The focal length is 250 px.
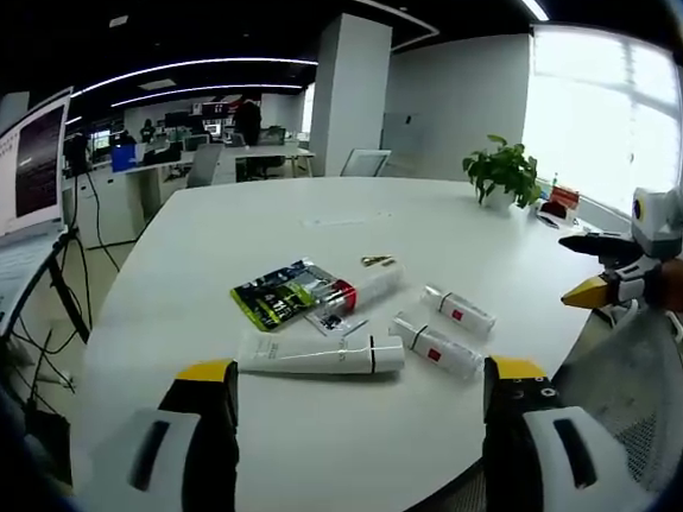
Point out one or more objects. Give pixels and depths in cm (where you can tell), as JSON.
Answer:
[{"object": "stand", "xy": [21, 275]}, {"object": "potted plant", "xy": [500, 175], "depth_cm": 85.0}, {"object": "long white tube", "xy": [321, 354], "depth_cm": 25.3}, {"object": "round white table", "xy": [273, 219], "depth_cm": 65.6}, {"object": "red band", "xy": [349, 295]}]

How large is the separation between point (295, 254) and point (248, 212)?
0.984 ft

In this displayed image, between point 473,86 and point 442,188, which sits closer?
point 442,188

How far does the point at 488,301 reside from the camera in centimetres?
38.2

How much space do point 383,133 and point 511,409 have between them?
4.291 metres

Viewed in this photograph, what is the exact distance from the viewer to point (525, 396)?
60 mm

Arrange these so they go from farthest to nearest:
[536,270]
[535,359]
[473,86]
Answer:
[473,86], [536,270], [535,359]

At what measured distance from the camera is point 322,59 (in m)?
2.510

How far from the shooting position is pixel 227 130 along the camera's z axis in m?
4.183

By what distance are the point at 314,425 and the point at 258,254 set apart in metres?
0.353

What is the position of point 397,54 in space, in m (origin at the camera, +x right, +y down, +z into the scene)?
(0.860, -3.386, 3.134)

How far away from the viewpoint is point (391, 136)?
361.8 cm

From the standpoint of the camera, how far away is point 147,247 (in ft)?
1.531

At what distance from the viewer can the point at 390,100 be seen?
11.592 feet

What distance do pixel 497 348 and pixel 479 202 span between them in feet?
2.957

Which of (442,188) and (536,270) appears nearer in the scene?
(536,270)

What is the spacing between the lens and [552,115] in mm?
1490

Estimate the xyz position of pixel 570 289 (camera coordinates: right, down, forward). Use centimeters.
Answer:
(54.0, 8.7, 40.7)
